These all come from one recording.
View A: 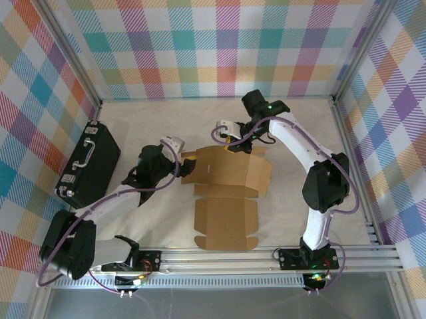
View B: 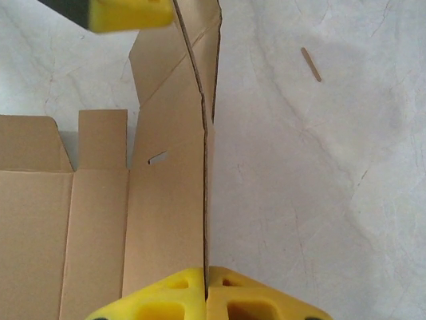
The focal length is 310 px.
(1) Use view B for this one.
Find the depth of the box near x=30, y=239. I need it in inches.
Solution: That's 9.8in.
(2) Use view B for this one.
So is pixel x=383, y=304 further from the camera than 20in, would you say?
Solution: no
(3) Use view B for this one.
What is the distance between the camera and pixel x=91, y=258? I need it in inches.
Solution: I'd estimate 9.7in.
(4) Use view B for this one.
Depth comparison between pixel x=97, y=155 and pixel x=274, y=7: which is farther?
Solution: Pixel x=274, y=7 is deeper.
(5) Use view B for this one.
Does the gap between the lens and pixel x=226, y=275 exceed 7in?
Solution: no
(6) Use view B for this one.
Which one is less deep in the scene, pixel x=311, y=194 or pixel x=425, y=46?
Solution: Closer: pixel x=311, y=194
